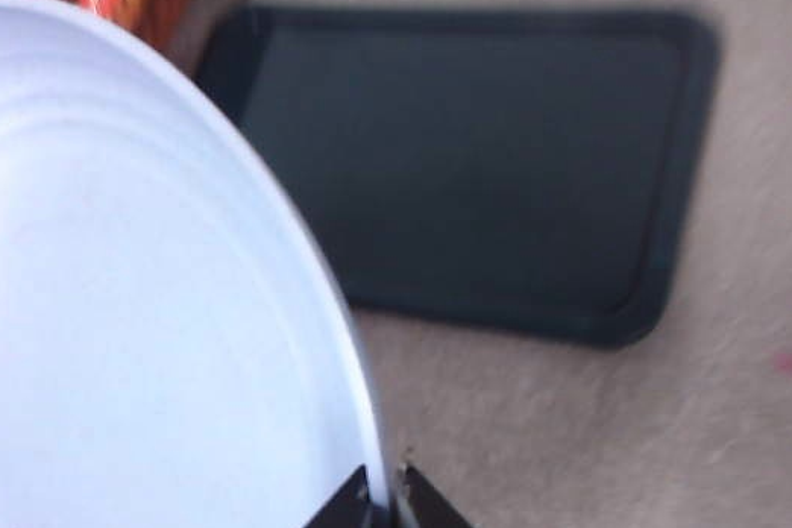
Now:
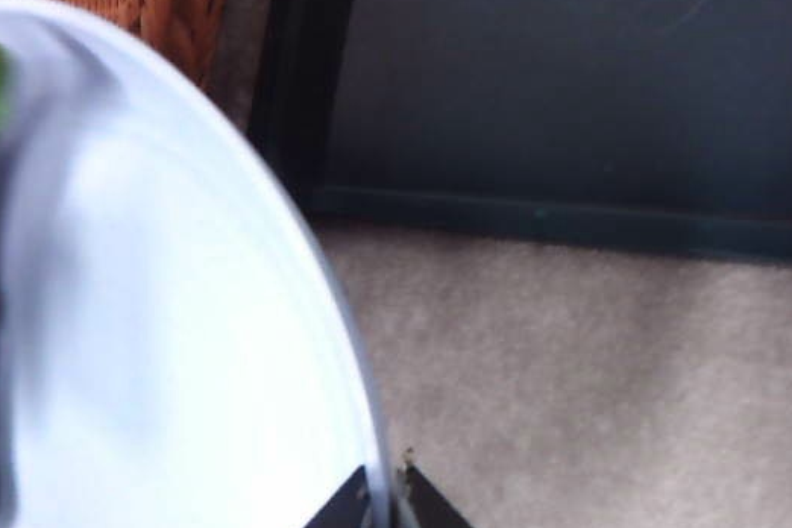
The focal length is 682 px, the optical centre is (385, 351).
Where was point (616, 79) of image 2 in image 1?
[404, 213]
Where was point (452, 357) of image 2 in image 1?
hidden
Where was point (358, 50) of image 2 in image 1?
hidden
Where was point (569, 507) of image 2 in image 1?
hidden
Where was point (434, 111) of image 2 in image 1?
hidden
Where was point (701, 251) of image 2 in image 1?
[444, 319]
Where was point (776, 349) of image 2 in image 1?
[483, 382]
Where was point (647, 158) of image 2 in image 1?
[418, 262]
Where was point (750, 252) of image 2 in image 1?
[471, 322]
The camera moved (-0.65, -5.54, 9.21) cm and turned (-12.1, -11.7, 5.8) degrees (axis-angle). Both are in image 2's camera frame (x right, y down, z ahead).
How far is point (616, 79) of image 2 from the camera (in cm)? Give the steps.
Same point in image 1: (404, 213)
Lens distortion: small
Corrected for the turn = (404, 213) rotated by (12.1, 11.7, -5.8) degrees = (529, 39)
Shift in x = 529 - 616 = -87 px
Pixels from centre = 529 - 385 = 144 px
Depth = (focal length × move right - pixels from centre × move ahead) / shift = (682 × (-0.65) - 144 × 9.21) / (-87) = (-443.3 - 1326.24) / (-87) = -1769.54 / (-87) = 20.3 cm
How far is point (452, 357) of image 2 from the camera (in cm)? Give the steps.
Same point in image 1: hidden, so can't triangulate
Estimated depth ≈ 23.7 cm
